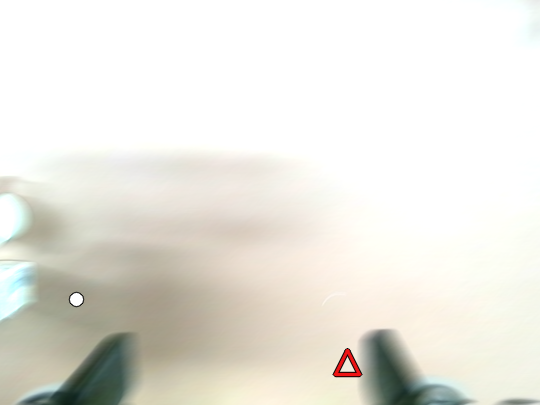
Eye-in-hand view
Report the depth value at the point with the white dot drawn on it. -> 25.8 inches
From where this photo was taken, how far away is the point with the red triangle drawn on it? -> 25.1 inches
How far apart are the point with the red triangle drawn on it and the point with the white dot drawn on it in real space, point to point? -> 17.6 inches
